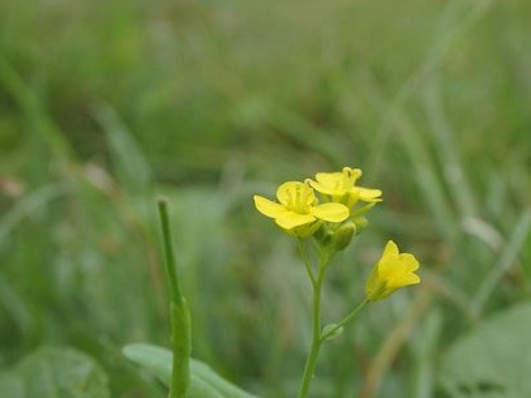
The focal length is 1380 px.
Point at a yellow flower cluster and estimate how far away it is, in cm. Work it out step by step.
Location: (338, 223)
Edges: (283, 183), (418, 282)
Apparent size = sqrt((418 - 283)^2 + (282 - 183)^2) = 167 px
Physical size ≈ 2.5 cm
Distance from the camera = focal length * physical size / apparent size = 1380 * 2.5 / 167 = 20.7 cm
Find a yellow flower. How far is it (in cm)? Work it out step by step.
Location: (299, 209)
Edges: (253, 201), (348, 215)
Apparent size = sqrt((348 - 253)^2 + (215 - 201)^2) = 96 px
Physical size ≈ 1.4 cm
Distance from the camera = focal length * physical size / apparent size = 1380 * 1.4 / 96 = 20.1 cm
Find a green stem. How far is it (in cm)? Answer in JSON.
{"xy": [343, 321], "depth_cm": 19.7}
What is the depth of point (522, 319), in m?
0.321
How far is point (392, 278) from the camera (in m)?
0.203
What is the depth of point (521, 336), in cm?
31.5
